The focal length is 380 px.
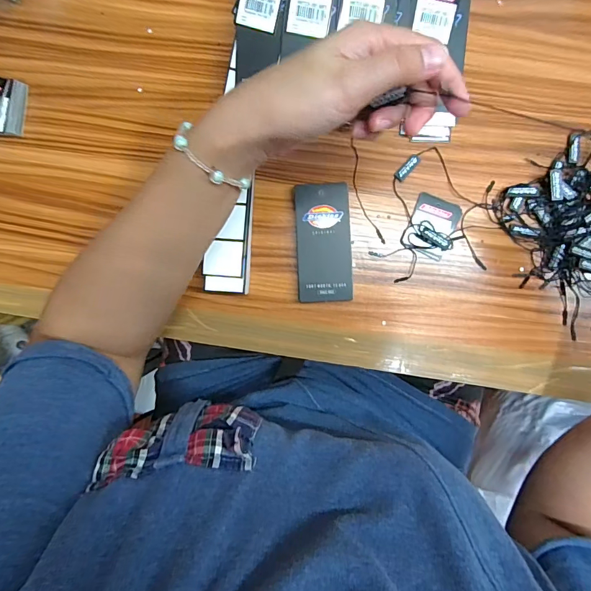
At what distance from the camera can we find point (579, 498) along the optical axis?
0.287 meters

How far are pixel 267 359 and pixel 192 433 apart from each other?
0.213 metres

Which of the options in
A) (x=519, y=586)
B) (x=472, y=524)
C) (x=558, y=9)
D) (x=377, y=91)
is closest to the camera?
(x=377, y=91)

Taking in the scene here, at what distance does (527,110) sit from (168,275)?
0.355 m

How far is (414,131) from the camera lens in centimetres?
20.5

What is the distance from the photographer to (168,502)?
20.3 centimetres

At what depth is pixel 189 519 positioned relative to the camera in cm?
19.8

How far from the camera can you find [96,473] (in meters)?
0.226

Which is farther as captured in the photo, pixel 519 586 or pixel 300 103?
pixel 519 586

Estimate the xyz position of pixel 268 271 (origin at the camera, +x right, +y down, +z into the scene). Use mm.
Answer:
(-24, -25, 362)

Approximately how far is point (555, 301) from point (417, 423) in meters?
0.196

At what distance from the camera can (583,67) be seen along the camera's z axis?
317 millimetres

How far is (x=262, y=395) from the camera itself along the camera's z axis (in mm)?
389

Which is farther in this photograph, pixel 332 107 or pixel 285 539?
pixel 285 539

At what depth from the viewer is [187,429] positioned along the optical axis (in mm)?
243

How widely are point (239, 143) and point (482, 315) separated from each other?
27.1 centimetres

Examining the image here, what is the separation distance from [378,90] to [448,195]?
0.193 meters

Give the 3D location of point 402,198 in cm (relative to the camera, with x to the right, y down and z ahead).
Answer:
(10.3, -9.4, 34.2)

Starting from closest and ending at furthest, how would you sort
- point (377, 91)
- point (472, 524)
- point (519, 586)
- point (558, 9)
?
point (377, 91)
point (519, 586)
point (472, 524)
point (558, 9)

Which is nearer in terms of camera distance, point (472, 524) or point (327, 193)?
point (472, 524)

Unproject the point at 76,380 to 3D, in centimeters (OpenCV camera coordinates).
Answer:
(-13.1, 4.9, 24.8)

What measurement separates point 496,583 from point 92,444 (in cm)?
22.3

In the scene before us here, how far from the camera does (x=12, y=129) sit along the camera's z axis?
370 mm
